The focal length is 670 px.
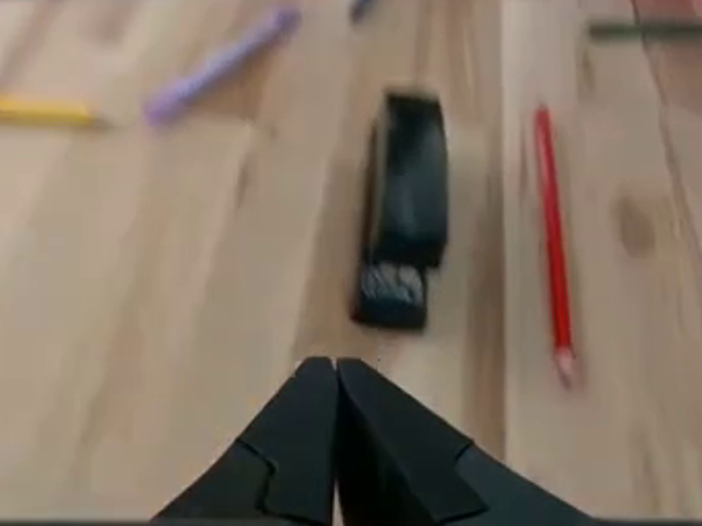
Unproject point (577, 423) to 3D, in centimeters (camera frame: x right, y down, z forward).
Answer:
(8.9, 6.4, 27.5)

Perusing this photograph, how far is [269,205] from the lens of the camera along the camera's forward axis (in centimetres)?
32.3

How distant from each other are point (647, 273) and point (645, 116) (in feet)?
0.390

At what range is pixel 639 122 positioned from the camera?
1.314 ft

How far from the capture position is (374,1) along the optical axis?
44.2 centimetres

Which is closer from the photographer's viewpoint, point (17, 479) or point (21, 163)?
point (17, 479)

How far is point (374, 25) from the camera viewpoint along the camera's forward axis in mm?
426

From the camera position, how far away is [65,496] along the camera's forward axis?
0.739ft

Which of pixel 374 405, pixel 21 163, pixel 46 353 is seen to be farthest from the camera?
pixel 21 163

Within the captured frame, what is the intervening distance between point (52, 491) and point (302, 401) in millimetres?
183

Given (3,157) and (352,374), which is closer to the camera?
(352,374)

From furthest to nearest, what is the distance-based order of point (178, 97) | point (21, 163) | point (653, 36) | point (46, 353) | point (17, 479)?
point (653, 36), point (178, 97), point (21, 163), point (46, 353), point (17, 479)

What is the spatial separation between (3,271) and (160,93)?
13.6 centimetres

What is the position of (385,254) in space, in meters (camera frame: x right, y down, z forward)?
(0.012, -0.003, 0.264)

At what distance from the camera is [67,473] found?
9.07 inches

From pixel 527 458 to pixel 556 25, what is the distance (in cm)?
30.3

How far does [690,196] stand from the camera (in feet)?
1.207

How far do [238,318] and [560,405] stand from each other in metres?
0.137

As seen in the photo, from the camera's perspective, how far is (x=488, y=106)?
1.283 feet

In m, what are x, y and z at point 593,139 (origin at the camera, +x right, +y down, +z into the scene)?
(0.133, -0.068, 0.386)

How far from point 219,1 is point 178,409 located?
280 millimetres

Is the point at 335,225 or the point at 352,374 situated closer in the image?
the point at 352,374

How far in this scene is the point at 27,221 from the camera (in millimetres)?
295
